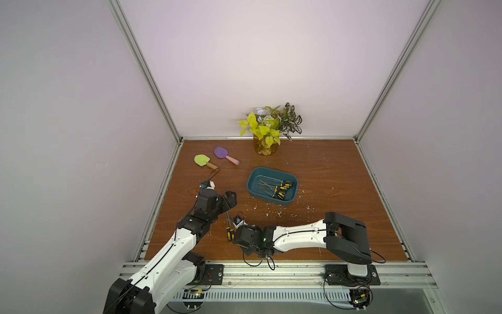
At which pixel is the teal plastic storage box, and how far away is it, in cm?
(272, 185), 99.5 cm
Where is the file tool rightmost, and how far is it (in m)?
(282, 181), 1.009 m
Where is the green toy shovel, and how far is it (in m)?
(202, 160), 1.126 m
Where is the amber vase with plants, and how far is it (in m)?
(268, 124), 1.038 m
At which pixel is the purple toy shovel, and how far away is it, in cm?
(222, 153), 116.8 cm
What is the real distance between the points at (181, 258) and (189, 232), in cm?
6.9
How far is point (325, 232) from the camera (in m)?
0.474
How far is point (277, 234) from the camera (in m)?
0.583
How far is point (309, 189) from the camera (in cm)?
100.7
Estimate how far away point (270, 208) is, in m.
0.934
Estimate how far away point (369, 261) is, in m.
0.448
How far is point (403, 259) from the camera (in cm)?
80.4
